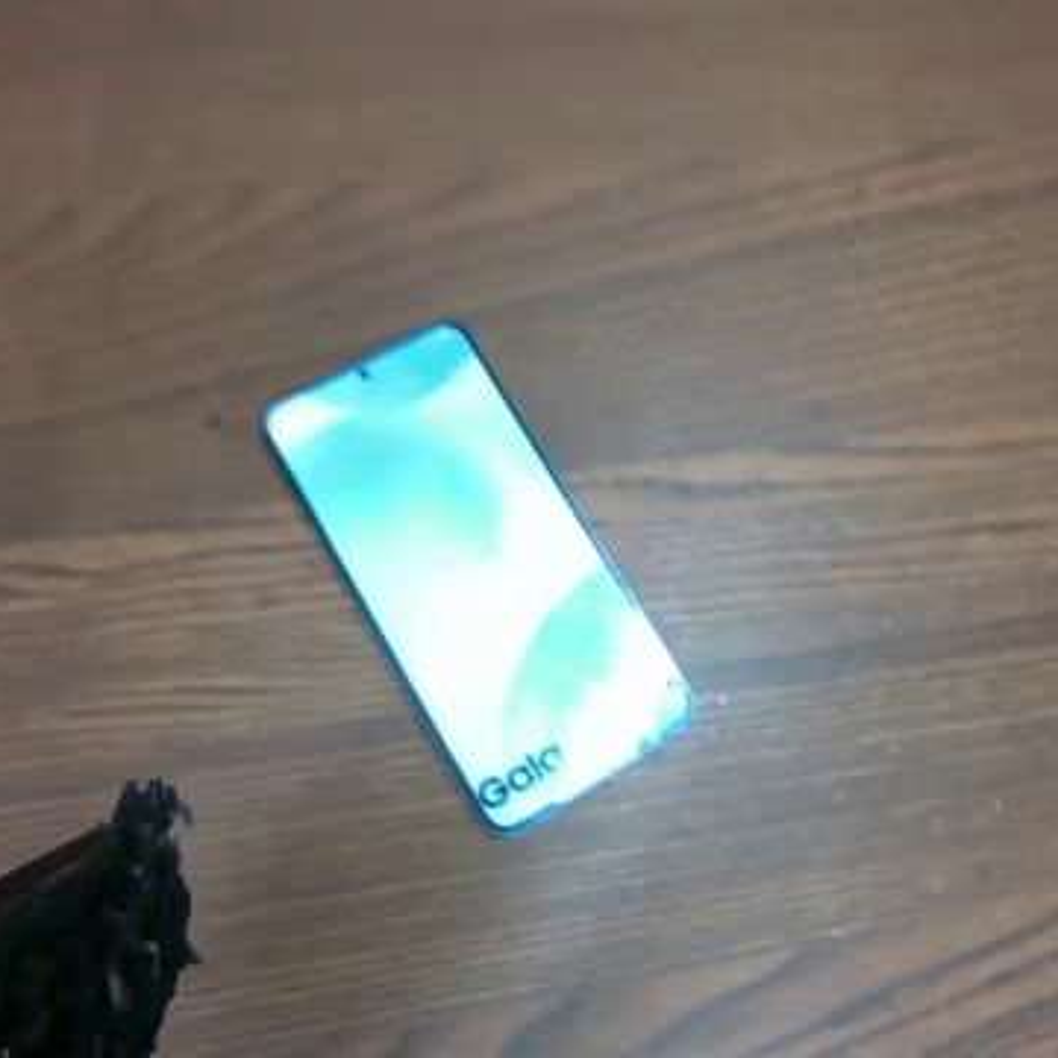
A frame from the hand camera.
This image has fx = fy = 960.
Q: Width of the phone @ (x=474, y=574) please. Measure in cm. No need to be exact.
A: That'd be about 8 centimeters.
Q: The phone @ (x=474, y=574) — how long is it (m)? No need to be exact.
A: 0.16 meters, roughly.
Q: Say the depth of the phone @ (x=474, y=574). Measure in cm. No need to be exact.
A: That's 30 centimeters.
